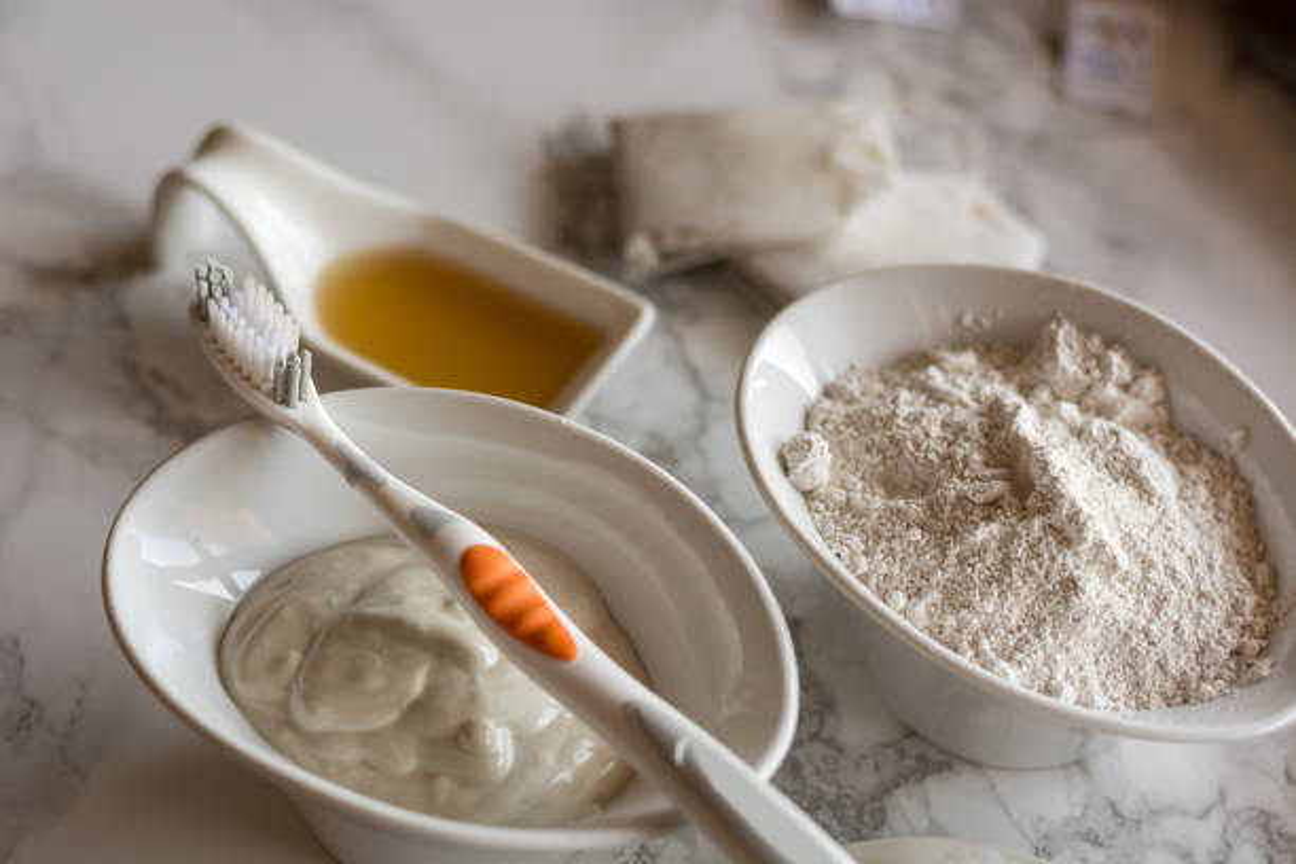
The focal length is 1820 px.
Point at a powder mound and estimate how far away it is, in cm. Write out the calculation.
Position in the image: (1045, 519)
Edges: (816, 401), (1269, 638)
Size in the image = √((1269 − 816)² + (638 − 401)²) = 511 px
Physical size ≈ 9.7 cm
Depth = focal length × physical size / size in the image = 1820 × 9.7 / 511 = 34.5 cm
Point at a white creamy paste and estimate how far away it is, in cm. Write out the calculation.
Position in the image: (420, 685)
Edges: (234, 621), (627, 769)
Size in the image = √((627 − 234)² + (769 − 621)²) = 420 px
Physical size ≈ 7.2 cm
Depth = focal length × physical size / size in the image = 1820 × 7.2 / 420 = 31.2 cm
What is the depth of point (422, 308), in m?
0.41
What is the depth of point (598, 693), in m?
0.29
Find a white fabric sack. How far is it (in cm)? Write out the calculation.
Position in the image: (903, 236)
Edges: (738, 270), (1019, 217)
Size in the image = √((1019 − 738)² + (270 − 217)²) = 286 px
Physical size ≈ 7.0 cm
Depth = focal length × physical size / size in the image = 1820 × 7.0 / 286 = 44.5 cm
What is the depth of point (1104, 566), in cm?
33.7
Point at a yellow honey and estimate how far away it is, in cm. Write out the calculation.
Position in the image: (450, 325)
Edges: (316, 286), (583, 365)
Size in the image = √((583 − 316)² + (365 − 286)²) = 278 px
Physical size ≈ 6.2 cm
Depth = focal length × physical size / size in the image = 1820 × 6.2 / 278 = 40.6 cm
